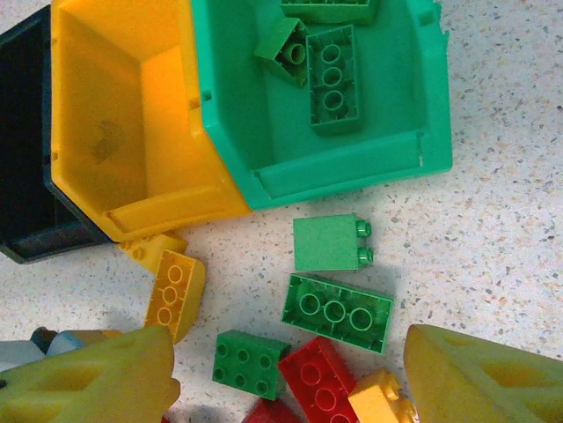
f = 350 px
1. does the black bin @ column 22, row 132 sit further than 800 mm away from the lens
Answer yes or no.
No.
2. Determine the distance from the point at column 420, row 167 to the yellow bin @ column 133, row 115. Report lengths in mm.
240
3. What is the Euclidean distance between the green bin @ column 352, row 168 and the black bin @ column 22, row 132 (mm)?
322
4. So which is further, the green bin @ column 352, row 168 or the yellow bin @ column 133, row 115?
yellow bin
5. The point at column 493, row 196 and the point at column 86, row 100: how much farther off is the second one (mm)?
56
